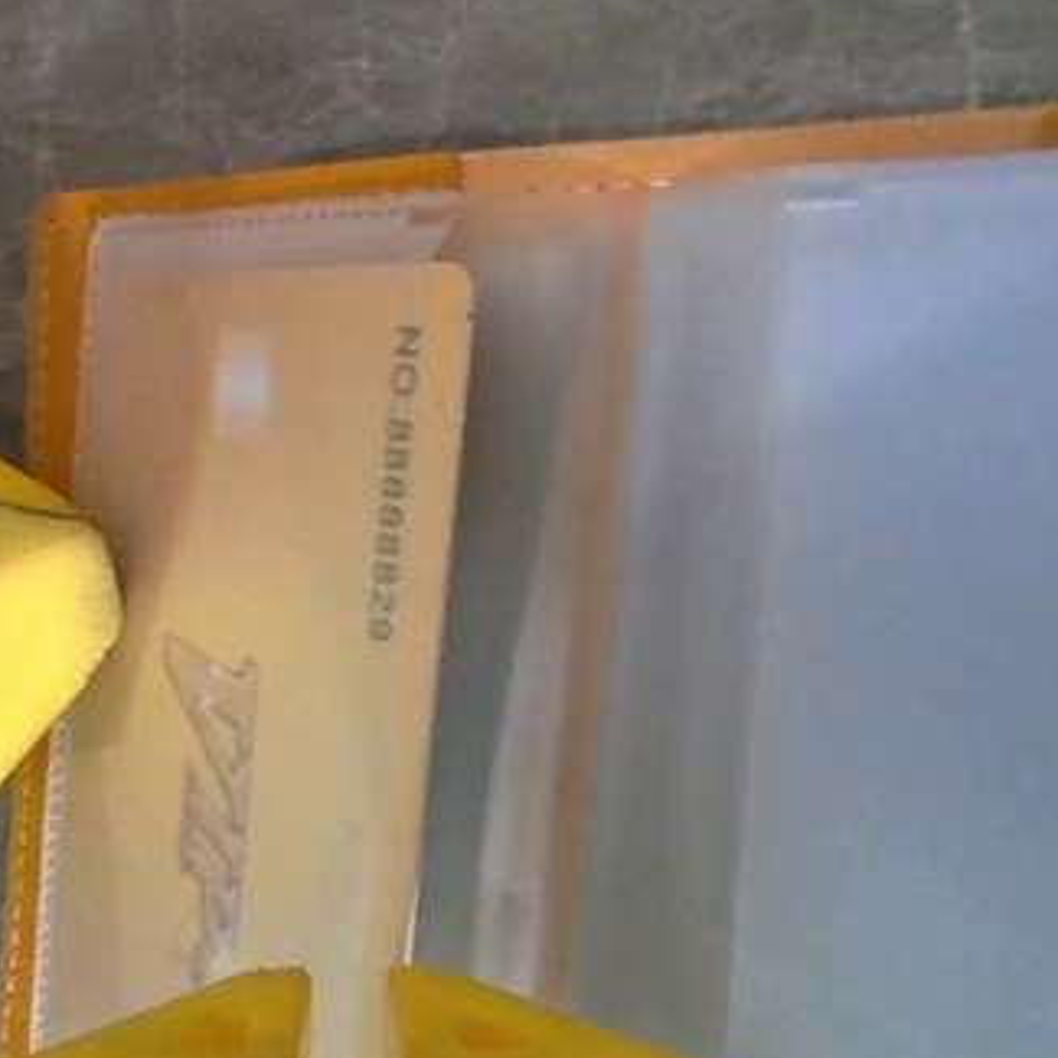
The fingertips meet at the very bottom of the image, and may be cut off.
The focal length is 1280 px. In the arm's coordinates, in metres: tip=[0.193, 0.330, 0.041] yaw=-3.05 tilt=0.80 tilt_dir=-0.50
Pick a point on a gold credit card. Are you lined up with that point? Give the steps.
Gold credit card: pixel (266, 442)
Where the gripper would land if it went straight down: (508, 952)
Offset right in the picture: about -0.020 m
Offset up in the picture: about 0.043 m
Picture right, in the arm's axes = (cos(yaw), sin(yaw)) = (cos(-3.05), sin(-3.05)) = (-0.996, -0.091)
Picture up, in the arm's axes = (-sin(yaw), cos(yaw)) = (0.091, -0.996)
Move = offset right * picture right + offset up * picture up = -0.020 * (-0.996, -0.091) + 0.043 * (0.091, -0.996) = (0.024, -0.041) m
New position = tip + move = (0.193, 0.330) + (0.024, -0.041) = (0.217, 0.289) m
Length of the move = sqrt(0.024^2 + (-0.041)^2) = 0.048 m
Lined up (within 0.02 m)? 0.048 >= 0.02, so no
